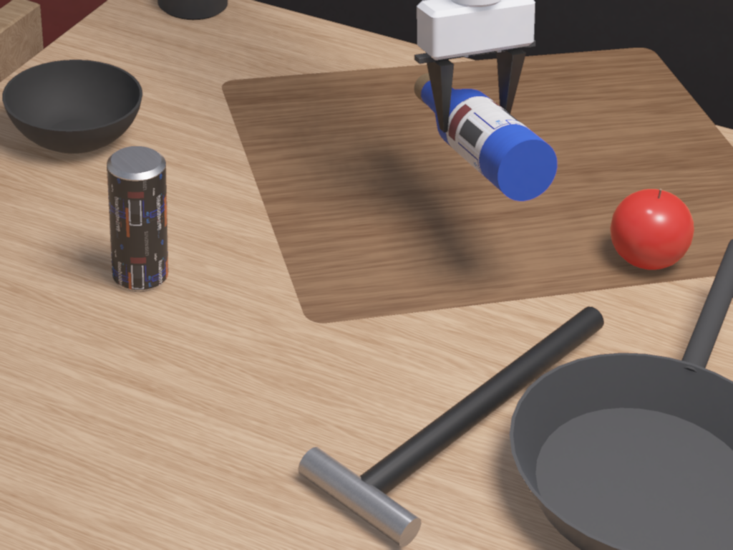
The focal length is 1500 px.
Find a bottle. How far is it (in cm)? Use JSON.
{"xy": [494, 142], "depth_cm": 135.6}
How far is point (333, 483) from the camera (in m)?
1.199
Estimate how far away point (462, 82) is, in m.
1.756
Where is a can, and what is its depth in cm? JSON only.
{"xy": [138, 218], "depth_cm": 135.3}
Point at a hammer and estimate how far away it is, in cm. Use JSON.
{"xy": [439, 435], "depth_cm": 124.7}
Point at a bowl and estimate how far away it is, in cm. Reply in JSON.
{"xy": [72, 104], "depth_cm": 164.2}
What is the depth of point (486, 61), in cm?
179.9
